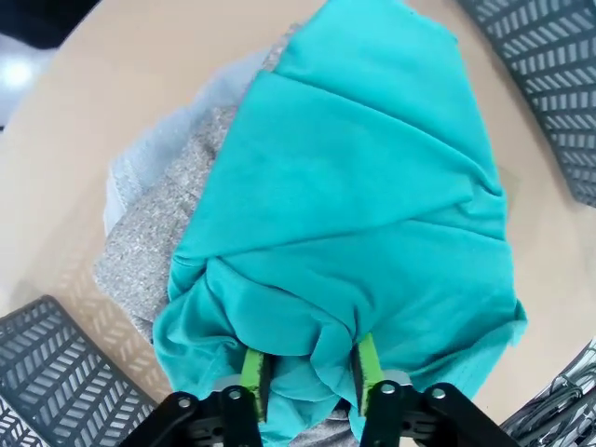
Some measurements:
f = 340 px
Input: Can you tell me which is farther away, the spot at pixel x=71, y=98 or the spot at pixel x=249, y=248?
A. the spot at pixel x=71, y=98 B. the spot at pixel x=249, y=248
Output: A.
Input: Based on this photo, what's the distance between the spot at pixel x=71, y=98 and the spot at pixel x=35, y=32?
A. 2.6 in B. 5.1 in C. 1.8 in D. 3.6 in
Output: D.
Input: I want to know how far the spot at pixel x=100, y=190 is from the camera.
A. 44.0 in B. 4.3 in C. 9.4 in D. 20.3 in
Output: C.
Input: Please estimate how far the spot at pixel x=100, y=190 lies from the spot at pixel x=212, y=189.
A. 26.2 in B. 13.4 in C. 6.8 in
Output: C.
